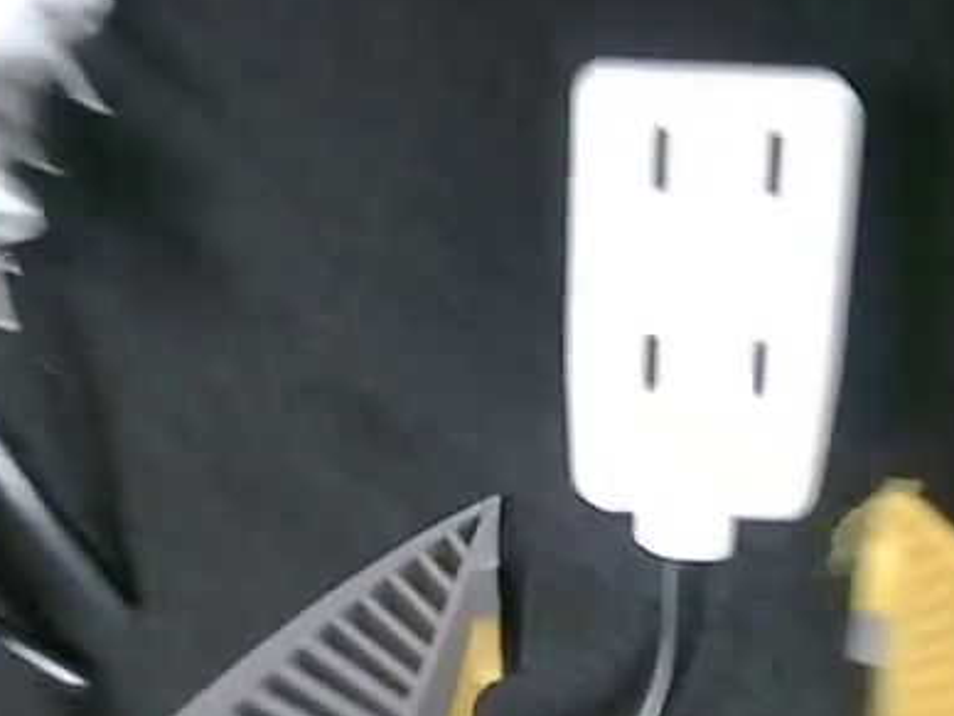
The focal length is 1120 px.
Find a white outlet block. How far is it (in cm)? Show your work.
Pixel: (716, 289)
Opposite edges: (698, 562), (719, 65)
Size in the image = √((719 − 698)² + (562 − 65)²) = 497 px
Physical size ≈ 5.7 cm
Depth = focal length × physical size ÷ size in the image = 1120 × 5.7 ÷ 497 = 12.8 cm
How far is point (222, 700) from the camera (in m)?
0.09
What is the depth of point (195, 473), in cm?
17.1
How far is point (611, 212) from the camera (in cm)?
11.8
